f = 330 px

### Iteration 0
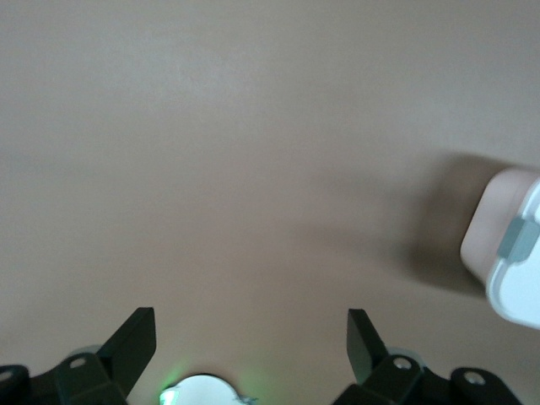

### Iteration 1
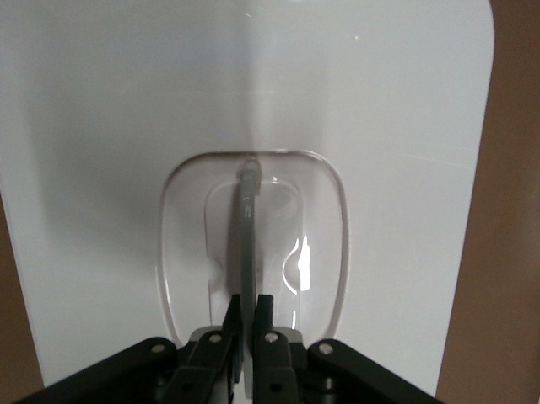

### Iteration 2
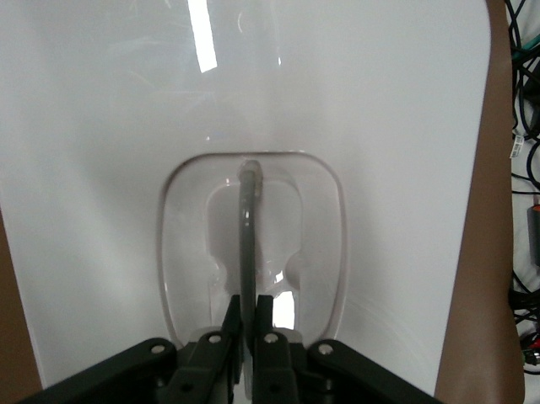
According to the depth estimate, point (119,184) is 17.5 centimetres from the camera.
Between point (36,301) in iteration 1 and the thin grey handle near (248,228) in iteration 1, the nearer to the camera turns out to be the thin grey handle near (248,228) in iteration 1.
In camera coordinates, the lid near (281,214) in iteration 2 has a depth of 18.3 centimetres.
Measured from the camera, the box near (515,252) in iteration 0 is 44.8 centimetres away.
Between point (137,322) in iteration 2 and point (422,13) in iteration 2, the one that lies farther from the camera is point (137,322) in iteration 2.
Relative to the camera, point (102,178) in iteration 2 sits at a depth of 17.4 centimetres.
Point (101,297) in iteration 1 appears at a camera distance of 21.1 centimetres.
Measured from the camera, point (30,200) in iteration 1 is 19.7 centimetres away.
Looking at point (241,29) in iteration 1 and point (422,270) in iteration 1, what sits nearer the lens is point (241,29) in iteration 1.
